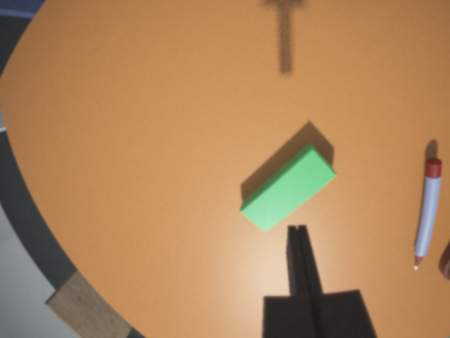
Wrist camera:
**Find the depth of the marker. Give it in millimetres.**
162 mm.

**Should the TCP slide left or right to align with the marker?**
Right.

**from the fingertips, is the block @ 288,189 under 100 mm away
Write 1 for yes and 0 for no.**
1

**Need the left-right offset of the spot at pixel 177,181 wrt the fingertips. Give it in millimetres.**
96 mm to the left.

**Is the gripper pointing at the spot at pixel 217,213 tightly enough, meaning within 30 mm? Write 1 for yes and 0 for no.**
0

